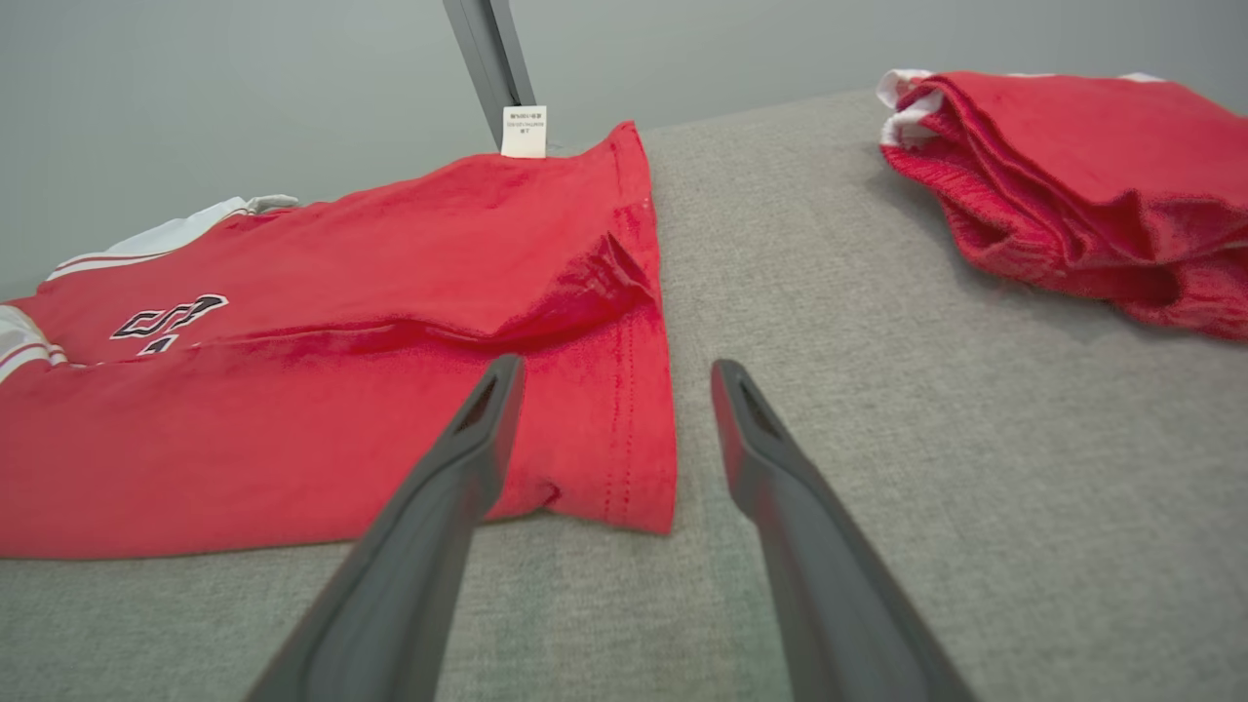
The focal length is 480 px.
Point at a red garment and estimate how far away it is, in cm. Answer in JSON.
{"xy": [236, 440], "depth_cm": 16.7}
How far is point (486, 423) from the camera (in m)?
0.09
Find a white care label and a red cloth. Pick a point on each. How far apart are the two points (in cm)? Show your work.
White care label: pixel (522, 118), depth: about 27.5 cm
Red cloth: pixel (1085, 169), depth: about 14.3 cm
Offset in the image plane: about 21.7 cm
Depth offset = 27.5 - 14.3 = 13.2 cm
Straight-line distance = sqrt(offset in the image plane^2 + depth offset^2) = sqrt(21.7^2 + 13.2^2) = 25.4 cm
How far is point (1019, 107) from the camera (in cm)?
17.2
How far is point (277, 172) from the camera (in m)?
0.62
